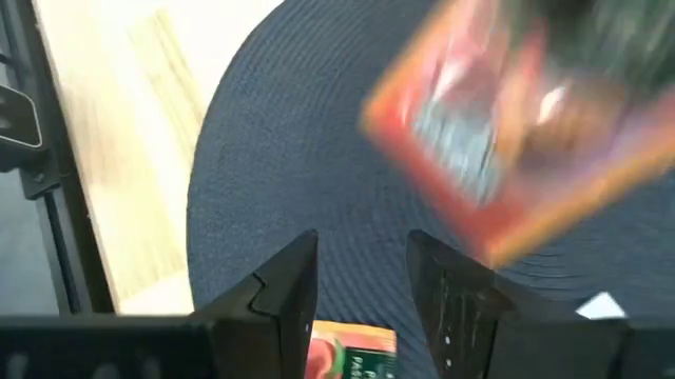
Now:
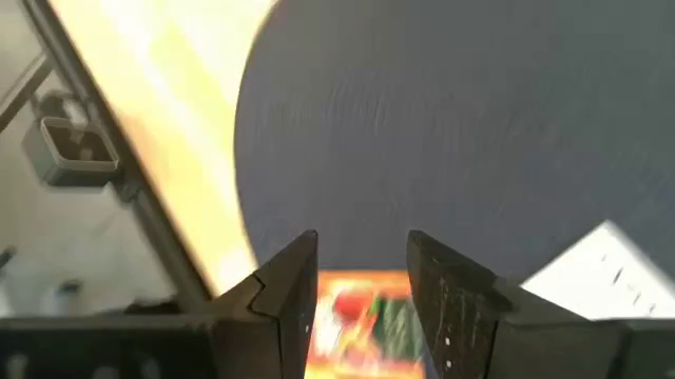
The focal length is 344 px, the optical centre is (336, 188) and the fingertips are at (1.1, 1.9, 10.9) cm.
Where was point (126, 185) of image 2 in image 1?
[42, 175]
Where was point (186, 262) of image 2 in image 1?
[95, 288]
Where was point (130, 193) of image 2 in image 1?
[44, 185]
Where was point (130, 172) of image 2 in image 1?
[55, 161]
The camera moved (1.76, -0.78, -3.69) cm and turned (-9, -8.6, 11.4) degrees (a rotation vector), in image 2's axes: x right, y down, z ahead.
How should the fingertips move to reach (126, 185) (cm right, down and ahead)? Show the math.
Match in image 1: (42, 175)
Lens distortion: small
With the camera's turn undone = (42, 175) rotated by (9, 8.6, -11.4) degrees = (118, 173)
Parallax in y = 173 − 185 = -12 px
Pixels from centre = 173 − 188 = -15 px
Depth = (focal length × move down − pixels from centre × move ahead) ÷ parallax = (344 × (-0.78) − (-15) × (-3.69)) ÷ (-12) = (-268.32 − 55.35) ÷ (-12) = -323.67 ÷ (-12) = 27.0 cm
Right of the camera ≈ -16.8 cm
Down from the camera ≈ -0.2 cm
Offset = (right, down, depth) − fingertips = (-16.8, -0.2, 27.0) − (1.1, 1.9, 10.9) = (-17.9, -2.1, 16.1) cm
If I closed now, would that point be between the fingertips? no
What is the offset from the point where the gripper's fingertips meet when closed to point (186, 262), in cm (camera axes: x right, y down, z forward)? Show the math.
Match in image 1: (95, 288)
Lens distortion: small
With the camera's turn undone = (95, 288) rotated by (9, 8.6, -11.4) degrees = (188, 261)
Parallax in x = 188 − 186 = 2 px, too small to triangulate
Depth ≈ 26.4 cm
Right of the camera ≈ -11.7 cm
Down from the camera ≈ 5.7 cm
Offset = (right, down, depth) − fingertips = (-11.7, 5.7, 26.4) − (1.1, 1.9, 10.9) = (-12.8, 3.8, 15.5) cm
If I closed now, would that point be between the fingertips? no
